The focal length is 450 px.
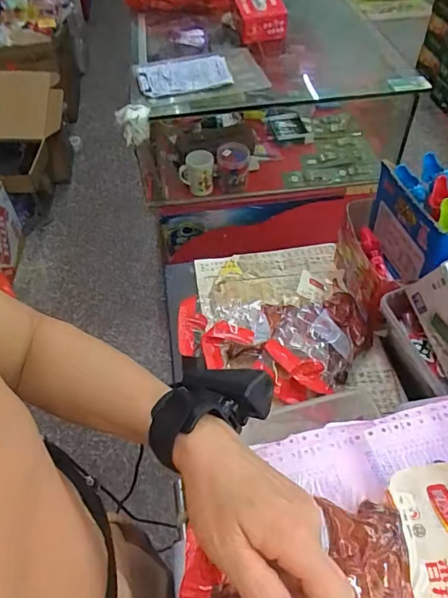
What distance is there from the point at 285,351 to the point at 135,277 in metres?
1.212

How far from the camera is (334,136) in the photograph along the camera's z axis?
1332mm

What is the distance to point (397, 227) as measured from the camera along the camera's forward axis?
71.8 centimetres

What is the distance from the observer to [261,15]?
3.956 ft

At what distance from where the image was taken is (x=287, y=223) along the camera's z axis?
1.262m

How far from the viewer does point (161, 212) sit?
1217mm

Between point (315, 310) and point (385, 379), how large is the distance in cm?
15.1

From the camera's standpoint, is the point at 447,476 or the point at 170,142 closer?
the point at 447,476

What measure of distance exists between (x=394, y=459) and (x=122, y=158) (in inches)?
81.85

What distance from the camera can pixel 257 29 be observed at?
1.205 metres

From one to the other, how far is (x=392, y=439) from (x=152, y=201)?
0.952 meters

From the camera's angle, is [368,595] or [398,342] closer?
[368,595]

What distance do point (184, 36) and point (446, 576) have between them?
1333 millimetres

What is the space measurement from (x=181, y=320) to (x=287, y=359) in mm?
188

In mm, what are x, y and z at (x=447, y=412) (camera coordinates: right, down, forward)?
(214, 109, 436)

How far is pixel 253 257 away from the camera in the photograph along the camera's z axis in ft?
2.868

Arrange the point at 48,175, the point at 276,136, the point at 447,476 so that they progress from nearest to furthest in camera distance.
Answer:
the point at 447,476, the point at 276,136, the point at 48,175

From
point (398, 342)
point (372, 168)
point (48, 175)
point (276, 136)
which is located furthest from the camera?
point (48, 175)

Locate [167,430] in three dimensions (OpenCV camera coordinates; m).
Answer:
(-0.037, 0.087, 0.297)

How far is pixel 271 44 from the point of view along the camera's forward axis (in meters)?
1.448

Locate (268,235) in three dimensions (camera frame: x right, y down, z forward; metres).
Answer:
(0.128, -0.183, 1.294)

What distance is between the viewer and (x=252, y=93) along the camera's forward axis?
109.5 centimetres

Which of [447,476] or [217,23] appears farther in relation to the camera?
[217,23]
